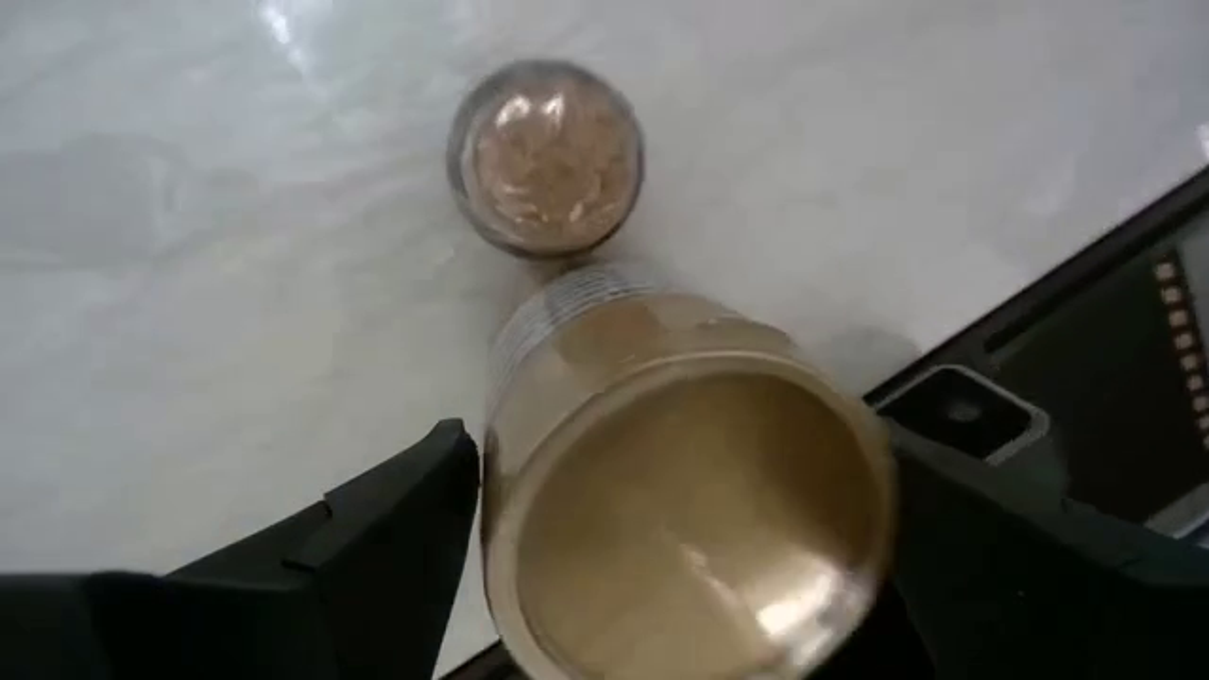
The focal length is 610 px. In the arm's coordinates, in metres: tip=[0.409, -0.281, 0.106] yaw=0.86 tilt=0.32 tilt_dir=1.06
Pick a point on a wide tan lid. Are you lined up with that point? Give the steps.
Wide tan lid: pixel (690, 501)
Going straight down, the gripper lands at: (666, 452)
Error right in the image ≈ -0.003 m
Error up in the image ≈ 0.001 m
Image right, in the arm's axes = (cos(yaw), sin(yaw)) = (cos(0.86), sin(0.86)) = (0.652, 0.758)
Image up, in the arm's axes = (-sin(yaw), cos(yaw)) = (-0.758, 0.652)
Move = error right × image right + error up × image up = -0.003 × (0.652, 0.758) + 0.001 × (-0.758, 0.652) = (-0.003, -0.002) m
Goal = tip + move = (0.409, -0.281) + (-0.003, -0.002) = (0.406, -0.283) m
Distance to move = √((-0.003)² + (-0.002)²) = 0.004 m
Lined up (within 0.02 m)? 0.004 < 0.02, so yes
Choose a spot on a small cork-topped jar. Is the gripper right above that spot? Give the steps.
Small cork-topped jar: pixel (548, 155)
Going straight down, the gripper lands at: (666, 452)
Error right in the image ≈ -0.016 m
Error up in the image ≈ 0.051 m
Image right, in the arm's axes = (cos(yaw), sin(yaw)) = (cos(0.86), sin(0.86)) = (0.652, 0.758)
Image up, in the arm's axes = (-sin(yaw), cos(yaw)) = (-0.758, 0.652)
Move = error right × image right + error up × image up = -0.016 × (0.652, 0.758) + 0.051 × (-0.758, 0.652) = (-0.049, 0.021) m
Goal = tip + move = (0.409, -0.281) + (-0.049, 0.021) = (0.360, -0.260) m
Distance to move = √((-0.049)² + 0.021²) = 0.053 m
Lined up (within 0.02 m)? 0.053 ≥ 0.02, so no
